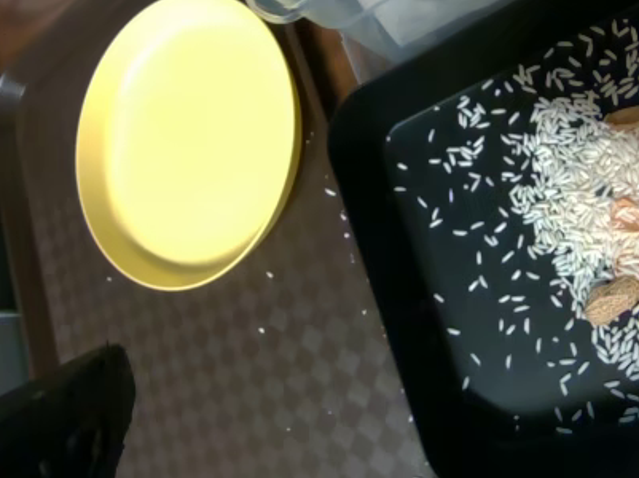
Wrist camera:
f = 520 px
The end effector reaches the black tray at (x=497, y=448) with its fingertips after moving 5.3 cm to the right, 13.1 cm down and 9.8 cm forward.
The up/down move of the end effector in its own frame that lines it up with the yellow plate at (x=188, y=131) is 2.5 cm down.
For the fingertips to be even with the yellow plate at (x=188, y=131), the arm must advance 24.8 cm.
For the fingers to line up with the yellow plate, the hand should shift 12.5 cm to the left.
